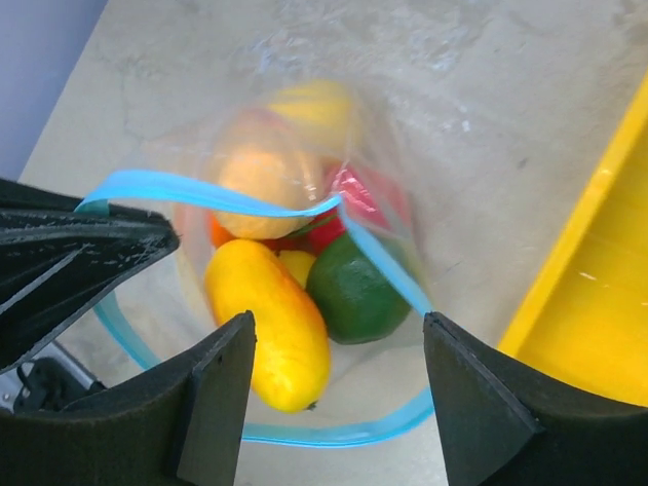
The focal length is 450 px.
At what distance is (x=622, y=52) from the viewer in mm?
313

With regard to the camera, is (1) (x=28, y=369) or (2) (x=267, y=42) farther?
(1) (x=28, y=369)

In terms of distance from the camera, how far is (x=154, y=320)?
43.4 centimetres

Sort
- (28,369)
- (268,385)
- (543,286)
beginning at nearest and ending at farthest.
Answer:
(268,385)
(543,286)
(28,369)

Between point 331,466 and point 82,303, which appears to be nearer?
point 82,303

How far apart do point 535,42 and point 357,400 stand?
31.3 cm

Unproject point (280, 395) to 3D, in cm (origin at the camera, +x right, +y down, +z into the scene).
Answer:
(-2.1, 7.6, 22.3)

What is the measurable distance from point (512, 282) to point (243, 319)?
0.247m

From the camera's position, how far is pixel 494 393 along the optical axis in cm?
8.1

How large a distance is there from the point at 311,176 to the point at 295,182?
1.3cm

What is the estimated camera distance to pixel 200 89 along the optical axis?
0.444 m

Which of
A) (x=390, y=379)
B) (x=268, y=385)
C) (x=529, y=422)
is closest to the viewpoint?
(x=529, y=422)

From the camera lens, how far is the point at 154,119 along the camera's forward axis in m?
0.461

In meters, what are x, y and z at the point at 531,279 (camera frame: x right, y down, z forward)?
(0.152, 0.027, 0.319)

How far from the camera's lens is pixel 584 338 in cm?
30.1

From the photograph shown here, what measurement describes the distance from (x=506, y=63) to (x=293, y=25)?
195mm

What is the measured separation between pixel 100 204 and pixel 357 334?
155 mm

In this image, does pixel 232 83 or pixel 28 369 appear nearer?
pixel 232 83

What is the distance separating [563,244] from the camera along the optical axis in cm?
25.9

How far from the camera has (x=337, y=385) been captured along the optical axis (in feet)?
1.191

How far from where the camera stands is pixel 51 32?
49.8cm

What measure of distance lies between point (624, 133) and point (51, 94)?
57.2 cm

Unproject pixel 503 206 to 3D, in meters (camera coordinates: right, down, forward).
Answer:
(0.136, -0.028, 0.331)
